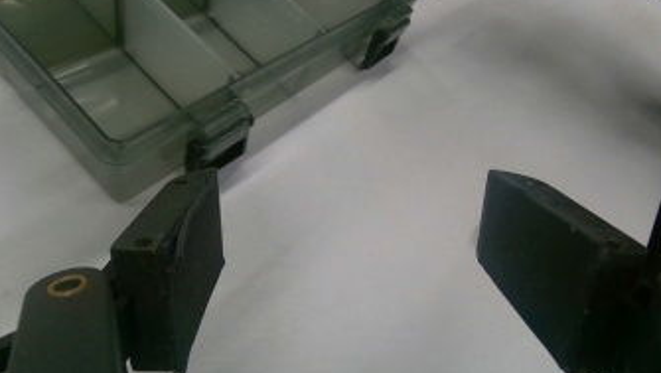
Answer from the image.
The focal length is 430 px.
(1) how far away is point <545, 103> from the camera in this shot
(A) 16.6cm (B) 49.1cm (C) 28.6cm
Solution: C
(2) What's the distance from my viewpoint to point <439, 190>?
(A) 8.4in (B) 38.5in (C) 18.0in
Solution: A
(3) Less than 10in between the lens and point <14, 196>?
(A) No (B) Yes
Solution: B
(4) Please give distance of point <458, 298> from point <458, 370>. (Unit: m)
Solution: 0.029m
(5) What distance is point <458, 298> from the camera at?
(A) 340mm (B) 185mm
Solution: B
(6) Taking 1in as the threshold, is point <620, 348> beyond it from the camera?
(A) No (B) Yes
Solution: B
